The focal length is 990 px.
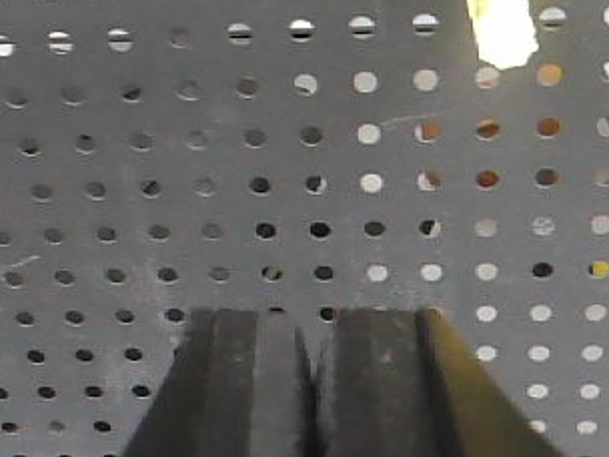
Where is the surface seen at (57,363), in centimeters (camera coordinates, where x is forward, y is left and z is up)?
(33.7, 8.2, -4.4)

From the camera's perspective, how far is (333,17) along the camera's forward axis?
24.6 cm

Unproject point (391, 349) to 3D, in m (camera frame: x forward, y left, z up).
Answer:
(0.102, -0.009, -0.012)

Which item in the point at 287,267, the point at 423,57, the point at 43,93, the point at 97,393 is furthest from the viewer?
the point at 97,393

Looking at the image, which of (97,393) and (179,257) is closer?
(179,257)

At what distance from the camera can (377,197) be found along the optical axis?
0.921 ft

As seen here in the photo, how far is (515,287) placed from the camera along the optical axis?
29.6 cm

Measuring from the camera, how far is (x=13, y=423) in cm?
36.5

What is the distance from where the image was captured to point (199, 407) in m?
0.093

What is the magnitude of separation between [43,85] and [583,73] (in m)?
0.144

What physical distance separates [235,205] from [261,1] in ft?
0.220

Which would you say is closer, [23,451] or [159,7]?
[159,7]

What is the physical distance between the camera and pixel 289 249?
0.973 feet

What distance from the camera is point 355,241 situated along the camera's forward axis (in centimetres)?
29.1

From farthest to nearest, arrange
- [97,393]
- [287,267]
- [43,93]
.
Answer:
1. [97,393]
2. [287,267]
3. [43,93]

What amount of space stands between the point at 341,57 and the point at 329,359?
162 millimetres

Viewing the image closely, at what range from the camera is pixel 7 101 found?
0.897ft

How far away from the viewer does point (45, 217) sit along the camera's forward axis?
0.980 ft

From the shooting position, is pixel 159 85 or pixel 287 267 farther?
pixel 287 267

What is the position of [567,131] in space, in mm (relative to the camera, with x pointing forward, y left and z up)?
(263, -70, 26)

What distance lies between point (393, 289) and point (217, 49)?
9.3cm

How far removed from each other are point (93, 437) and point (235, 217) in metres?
0.114

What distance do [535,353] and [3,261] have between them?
0.167 metres
